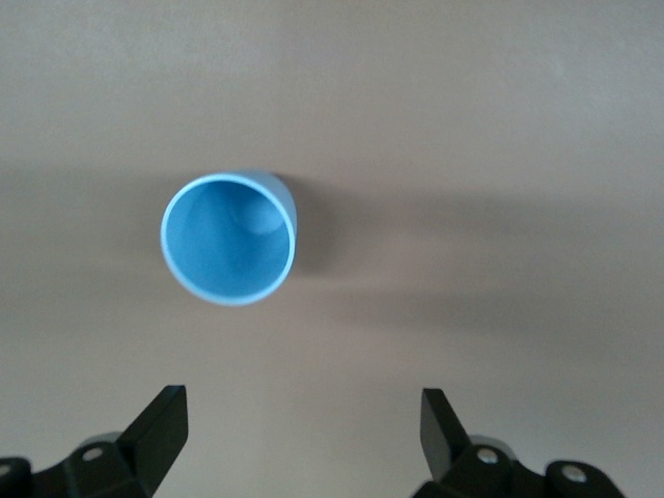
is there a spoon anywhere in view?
no, there's no spoon in view.

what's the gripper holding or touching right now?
nothing, it's empty

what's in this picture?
a light blue cup stands on a plain greyish surface, seen from above, with two black gripper fingers at the bottom edge.

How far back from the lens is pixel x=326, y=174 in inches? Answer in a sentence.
The distance between the lens and pixel x=326, y=174 is 12.5 inches.

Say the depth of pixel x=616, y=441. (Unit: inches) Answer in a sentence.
From the lens, pixel x=616, y=441 is about 15.6 inches away.

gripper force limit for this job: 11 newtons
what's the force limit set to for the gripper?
the gripper force limit is 11 newtons.

